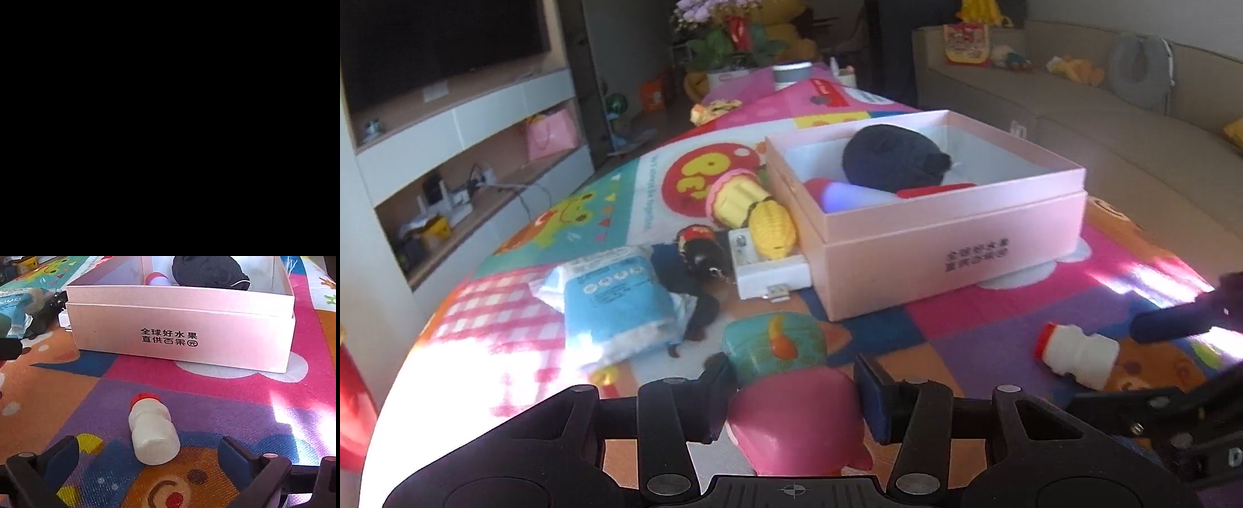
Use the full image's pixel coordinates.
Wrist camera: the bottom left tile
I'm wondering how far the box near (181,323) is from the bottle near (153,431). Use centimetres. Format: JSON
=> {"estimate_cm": 10.1}
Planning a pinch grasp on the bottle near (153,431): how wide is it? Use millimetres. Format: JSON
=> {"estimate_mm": 25}
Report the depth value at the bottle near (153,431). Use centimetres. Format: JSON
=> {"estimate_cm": 15.2}
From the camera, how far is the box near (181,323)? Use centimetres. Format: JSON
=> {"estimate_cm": 22.0}
